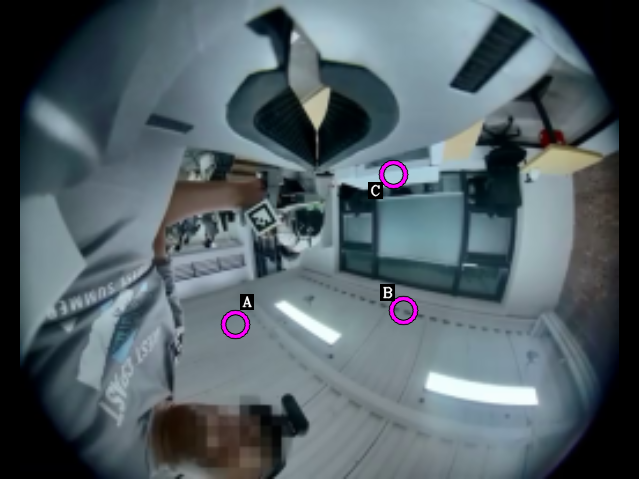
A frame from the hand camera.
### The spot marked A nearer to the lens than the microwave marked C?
No

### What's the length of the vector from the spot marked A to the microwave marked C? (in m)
Roughly 3.08 m

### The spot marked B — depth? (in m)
Roughly 2.37 m

